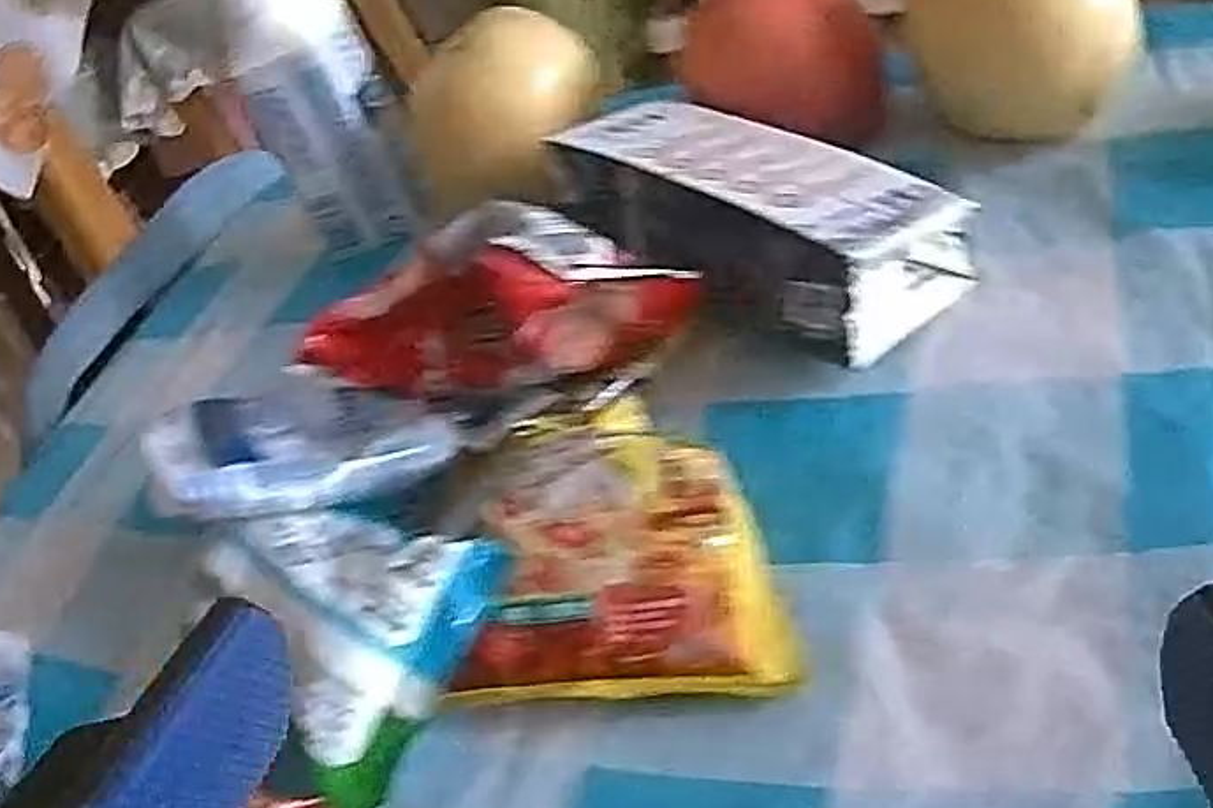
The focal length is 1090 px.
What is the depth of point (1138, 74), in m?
0.365
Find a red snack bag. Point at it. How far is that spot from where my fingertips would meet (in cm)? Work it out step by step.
Where the fingertips would meet: at (745, 603), depth ≈ 12.9 cm
Red snack bag: at (516, 293), depth ≈ 26.3 cm
Forward = object depth - fingertip depth = 26.3 - 12.9 = 13.4 cm
Right of the fingertips ≈ -5.5 cm
Down from the fingertips ≈ -3.9 cm
Straight-line distance = sqrt(forward^2 + right^2 + down^2) = sqrt(13.4^2 + (-5.5)^2 + (-3.9)^2) = 15.0 cm
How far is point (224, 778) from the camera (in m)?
0.089
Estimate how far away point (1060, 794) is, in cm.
18.1
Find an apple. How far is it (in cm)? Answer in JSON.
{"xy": [1025, 30], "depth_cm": 32.1}
